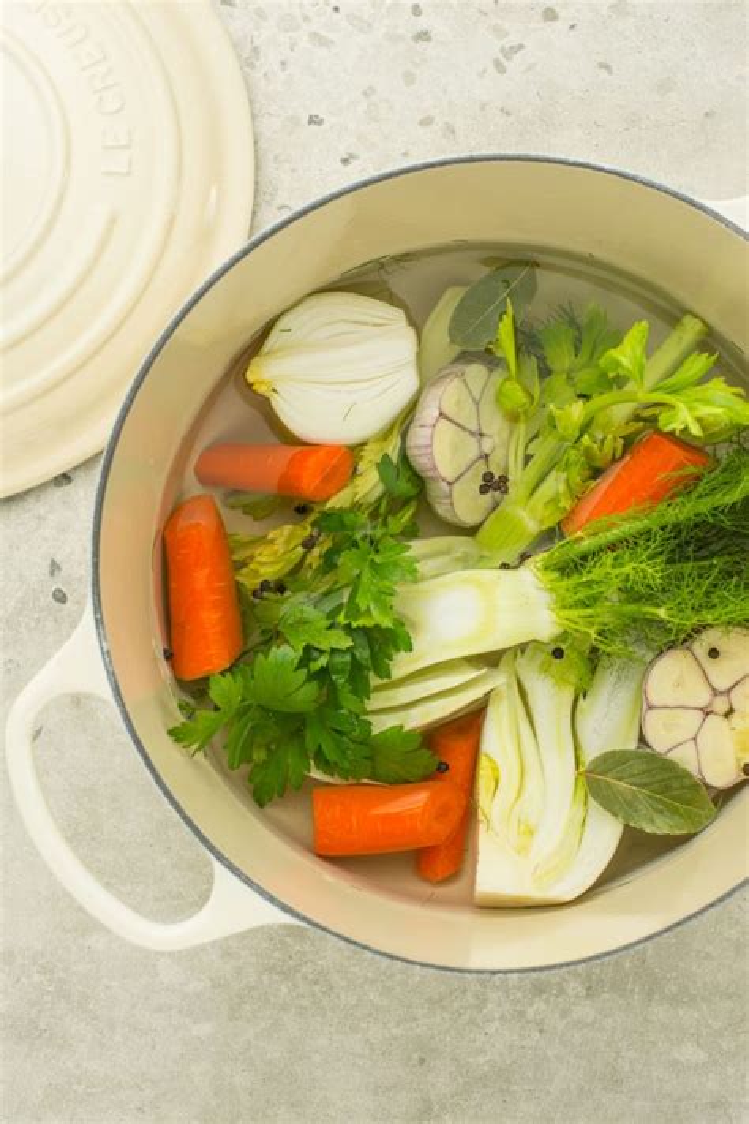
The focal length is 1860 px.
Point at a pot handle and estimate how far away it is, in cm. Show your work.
Position in the image: (57, 851)
Edge pixels: (26, 686), (193, 946)
Size in pixels = √((193 − 26)² + (946 − 686)²) = 309 px
Actual size ≈ 10.0 cm
Depth = focal length × actual size ÷ size in pixels = 1860 × 10.0 ÷ 309 = 60.2 cm
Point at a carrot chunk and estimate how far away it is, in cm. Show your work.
Position in the image: (201, 590)
Edge pixels: (195, 497), (206, 674)
Size in pixels = √((206 − 195)² + (674 − 497)²) = 177 px
Actual size ≈ 6.2 cm
Depth = focal length × actual size ÷ size in pixels = 1860 × 6.2 ÷ 177 = 65.2 cm
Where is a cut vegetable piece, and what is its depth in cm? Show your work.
Position in the image: (552, 781)
Edge pixels: (520, 905), (602, 661)
Size in pixels = √((602 − 520)² + (905 − 661)²) = 257 px
Actual size ≈ 9.2 cm
Depth = focal length × actual size ÷ size in pixels = 1860 × 9.2 ÷ 257 = 66.6 cm
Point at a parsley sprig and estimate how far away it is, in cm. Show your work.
Position in the image: (321, 652)
Edge pixels: (264, 803), (391, 459)
Size in pixels = √((391 − 264)² + (803 − 459)²) = 367 px
Actual size ≈ 12.5 cm
Depth = focal length × actual size ÷ size in pixels = 1860 × 12.5 ÷ 367 = 63.4 cm
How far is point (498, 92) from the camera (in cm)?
66.6
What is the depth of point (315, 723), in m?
0.628
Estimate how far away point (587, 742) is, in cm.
66.6
